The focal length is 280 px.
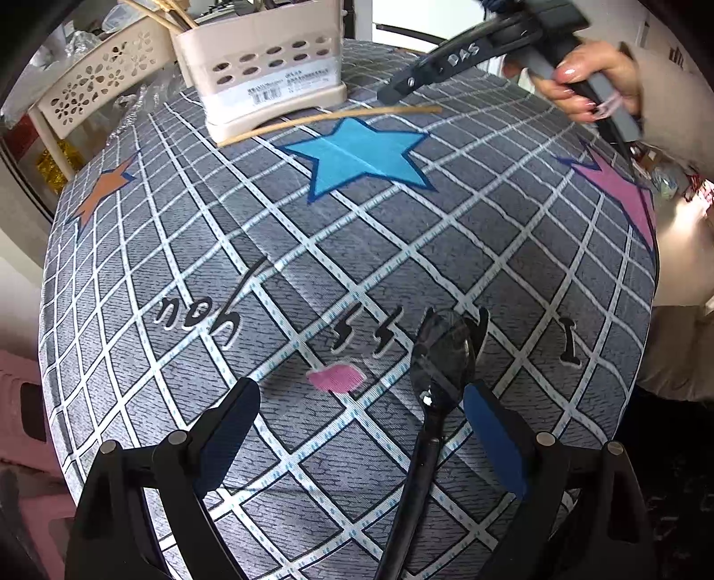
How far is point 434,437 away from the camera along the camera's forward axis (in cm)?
10.8

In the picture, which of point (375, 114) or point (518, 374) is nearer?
point (518, 374)

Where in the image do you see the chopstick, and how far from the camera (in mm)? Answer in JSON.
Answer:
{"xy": [330, 116], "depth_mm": 229}

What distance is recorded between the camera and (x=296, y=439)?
4.37 inches

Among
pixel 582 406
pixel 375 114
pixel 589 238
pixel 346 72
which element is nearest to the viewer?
pixel 582 406

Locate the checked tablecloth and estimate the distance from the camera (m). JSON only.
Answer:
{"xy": [222, 249], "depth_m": 0.157}

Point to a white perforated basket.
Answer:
(103,75)

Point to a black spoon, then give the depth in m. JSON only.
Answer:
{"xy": [440, 362], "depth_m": 0.116}

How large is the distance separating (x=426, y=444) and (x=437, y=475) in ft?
0.054

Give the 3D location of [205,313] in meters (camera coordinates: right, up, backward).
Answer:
(-0.088, -0.005, -0.139)

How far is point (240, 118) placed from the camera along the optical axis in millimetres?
205

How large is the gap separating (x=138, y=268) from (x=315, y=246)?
14.0 cm

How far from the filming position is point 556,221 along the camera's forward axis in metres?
0.166

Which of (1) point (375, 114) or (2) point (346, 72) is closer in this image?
(1) point (375, 114)

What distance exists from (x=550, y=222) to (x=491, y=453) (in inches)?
6.93

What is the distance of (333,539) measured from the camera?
0.089 meters

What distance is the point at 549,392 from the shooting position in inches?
4.52

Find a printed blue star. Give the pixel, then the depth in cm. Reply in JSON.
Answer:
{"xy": [361, 156], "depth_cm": 19.4}

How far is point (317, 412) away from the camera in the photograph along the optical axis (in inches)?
4.58

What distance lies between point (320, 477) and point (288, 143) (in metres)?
0.246

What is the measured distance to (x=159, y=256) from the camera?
0.521 feet

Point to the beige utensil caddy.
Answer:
(263,67)

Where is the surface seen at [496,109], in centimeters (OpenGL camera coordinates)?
(17.4, 24.8, -25.2)
